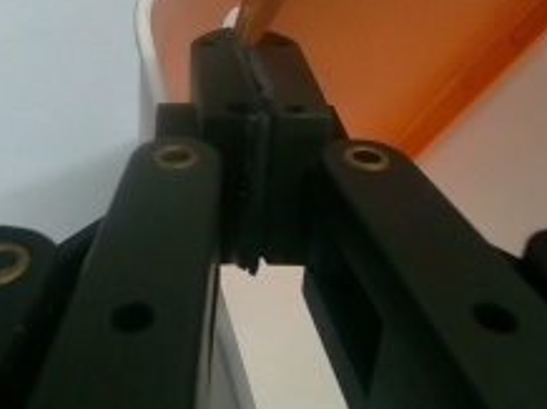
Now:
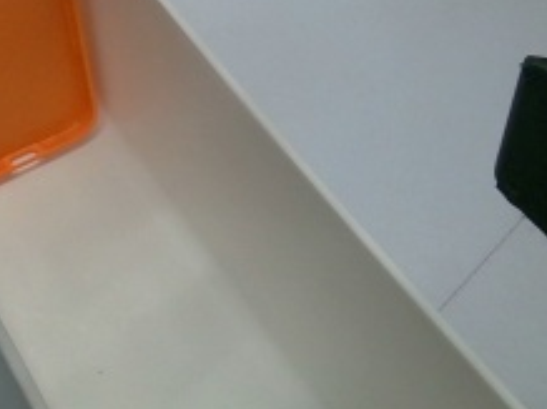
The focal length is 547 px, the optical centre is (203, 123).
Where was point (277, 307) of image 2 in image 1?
out of view
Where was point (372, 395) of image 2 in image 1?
out of view
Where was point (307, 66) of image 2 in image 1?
out of view
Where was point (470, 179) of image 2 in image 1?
out of view
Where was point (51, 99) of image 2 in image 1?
hidden
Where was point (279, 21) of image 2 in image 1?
out of view
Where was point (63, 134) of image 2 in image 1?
hidden
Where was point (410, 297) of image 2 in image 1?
out of view
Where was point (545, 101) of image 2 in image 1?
on the gripper
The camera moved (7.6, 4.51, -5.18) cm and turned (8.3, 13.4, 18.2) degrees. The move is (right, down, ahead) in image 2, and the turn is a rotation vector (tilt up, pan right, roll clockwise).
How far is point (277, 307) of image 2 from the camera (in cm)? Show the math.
Match in image 1: out of view, so can't triangulate
Estimated depth ≈ 20.6 cm
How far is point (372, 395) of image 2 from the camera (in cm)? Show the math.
Match in image 1: out of view, so can't triangulate
Estimated depth ≈ 17.7 cm
